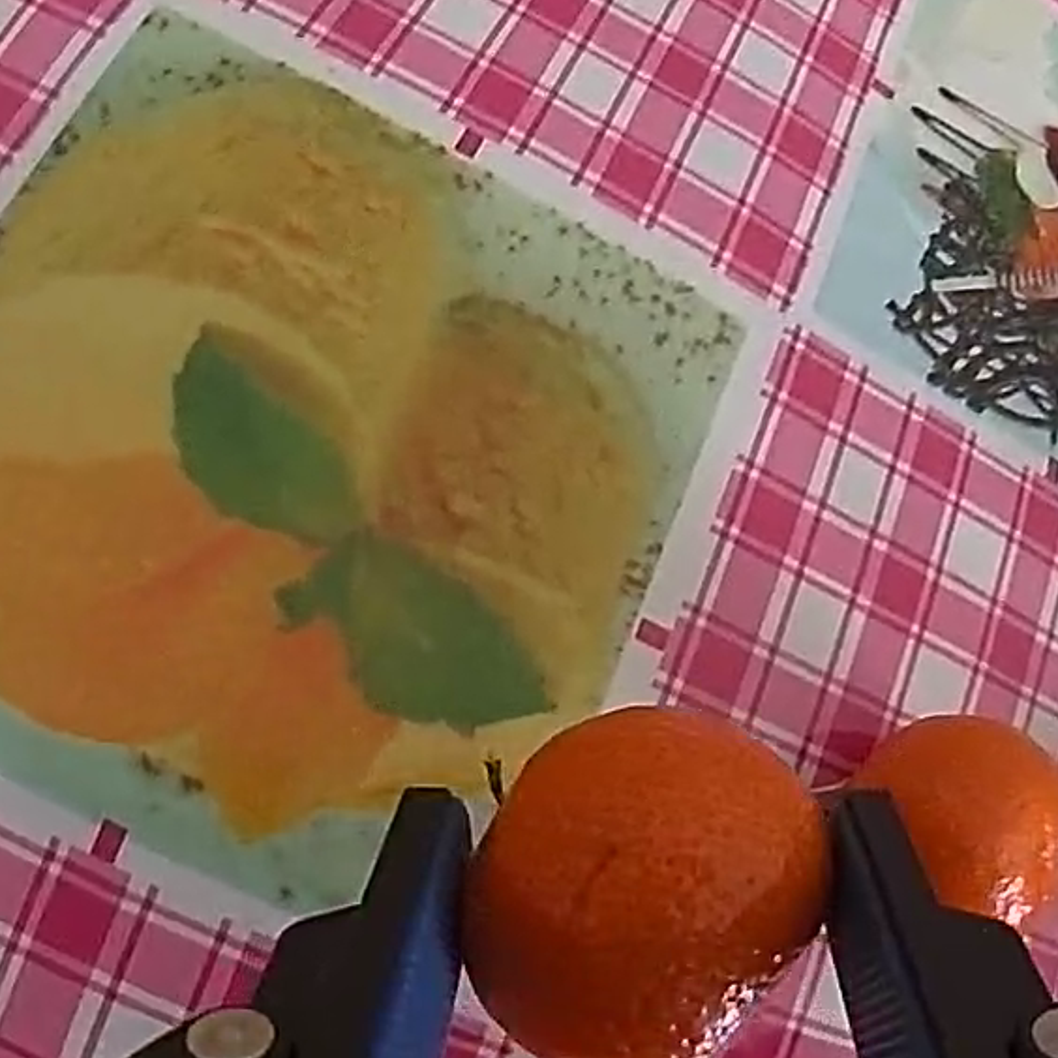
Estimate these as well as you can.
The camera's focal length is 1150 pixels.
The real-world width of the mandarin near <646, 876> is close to 3.2 cm.
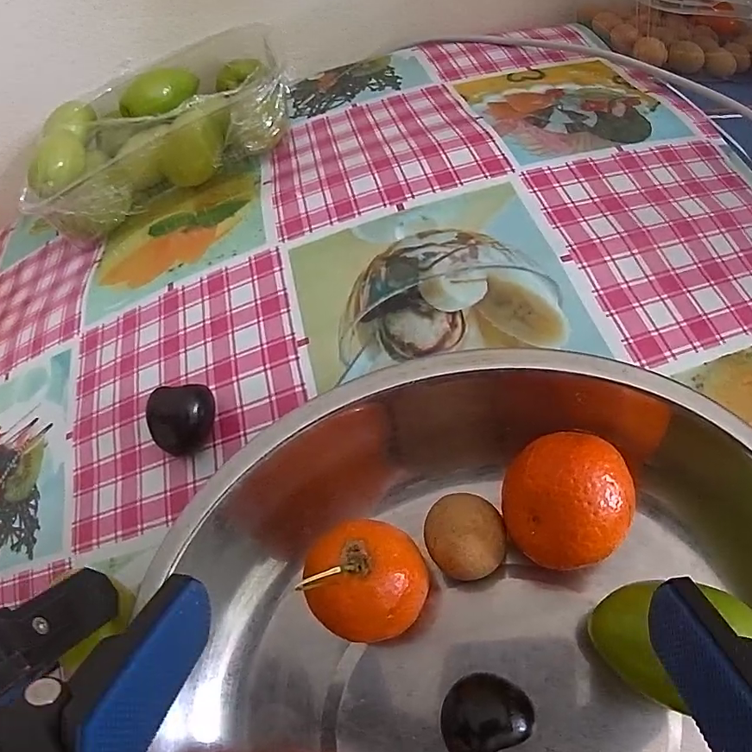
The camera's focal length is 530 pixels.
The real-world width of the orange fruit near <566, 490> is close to 3.8 cm.
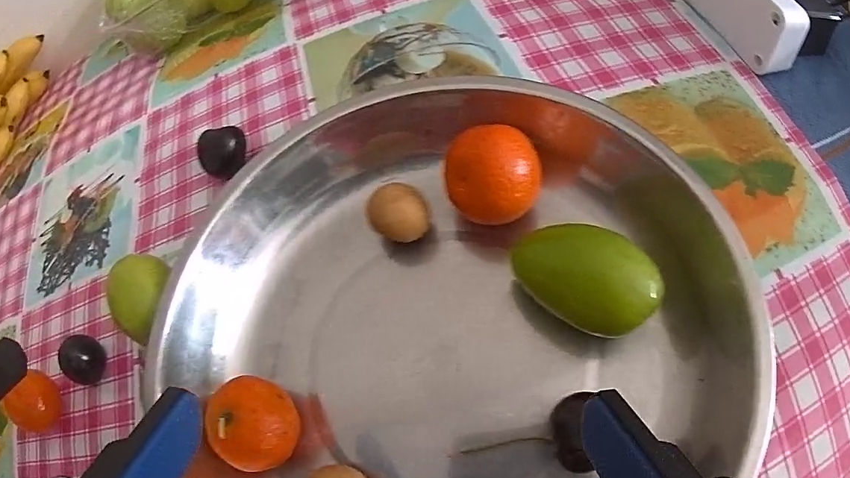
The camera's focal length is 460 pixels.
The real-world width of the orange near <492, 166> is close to 3.8 cm.
